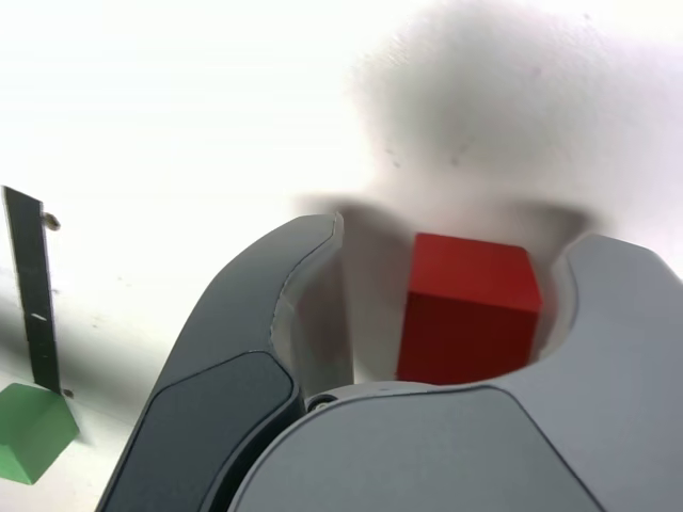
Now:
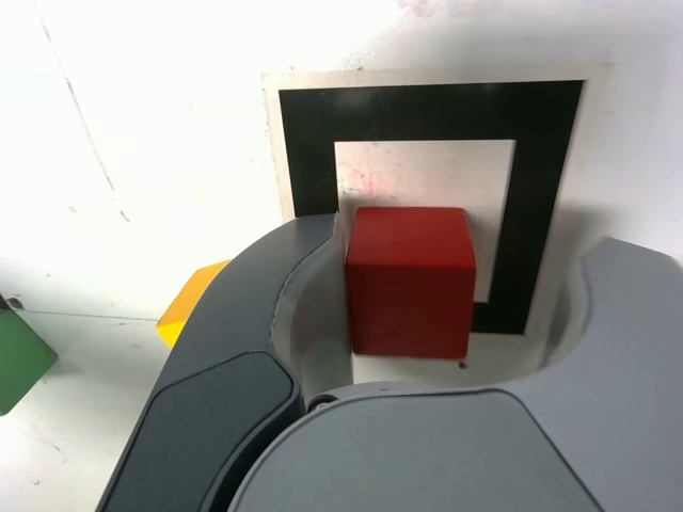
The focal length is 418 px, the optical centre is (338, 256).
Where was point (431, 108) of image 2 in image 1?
hidden
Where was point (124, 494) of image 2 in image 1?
on the gripper
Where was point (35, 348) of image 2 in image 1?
[67, 426]
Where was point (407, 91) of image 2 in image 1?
hidden
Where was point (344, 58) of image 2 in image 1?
hidden
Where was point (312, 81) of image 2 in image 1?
hidden
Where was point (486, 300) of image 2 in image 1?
out of view
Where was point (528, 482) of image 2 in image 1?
on the gripper
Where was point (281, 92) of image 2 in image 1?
hidden
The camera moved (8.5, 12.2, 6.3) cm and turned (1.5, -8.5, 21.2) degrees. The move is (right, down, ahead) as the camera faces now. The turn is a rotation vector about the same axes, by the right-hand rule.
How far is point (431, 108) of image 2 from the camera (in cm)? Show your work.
In image 1: hidden, so can't triangulate
Depth by eye ≈ 13.8 cm
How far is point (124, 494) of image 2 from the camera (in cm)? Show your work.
In image 1: it moves with the camera, so can't triangulate
Depth by eye ≈ 5.8 cm
